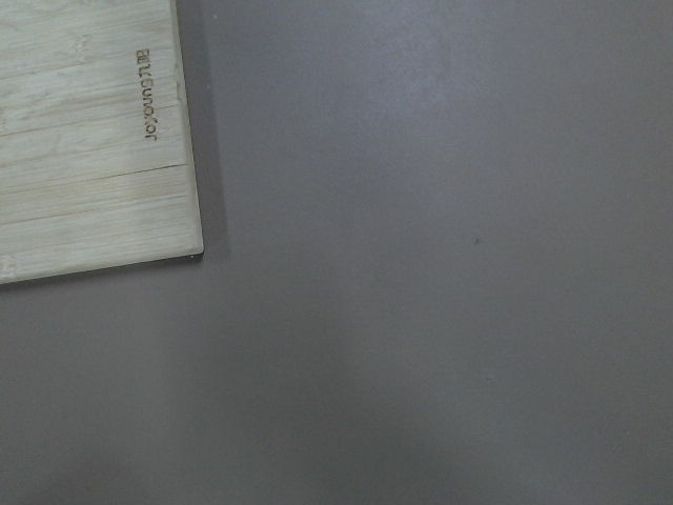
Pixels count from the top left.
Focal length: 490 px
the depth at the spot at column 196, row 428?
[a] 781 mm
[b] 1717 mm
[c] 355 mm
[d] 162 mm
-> [c]
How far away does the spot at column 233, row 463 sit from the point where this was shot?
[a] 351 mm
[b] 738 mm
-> [a]
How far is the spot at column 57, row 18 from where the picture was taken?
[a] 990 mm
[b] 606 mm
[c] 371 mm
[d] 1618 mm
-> [c]
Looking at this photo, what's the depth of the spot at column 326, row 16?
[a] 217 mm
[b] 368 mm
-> [b]
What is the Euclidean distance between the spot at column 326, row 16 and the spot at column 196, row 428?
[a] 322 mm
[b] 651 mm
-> [a]
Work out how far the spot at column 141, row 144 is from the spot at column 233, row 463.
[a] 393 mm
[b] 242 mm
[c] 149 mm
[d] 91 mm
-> [b]
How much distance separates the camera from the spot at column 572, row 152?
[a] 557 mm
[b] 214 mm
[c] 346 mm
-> [c]
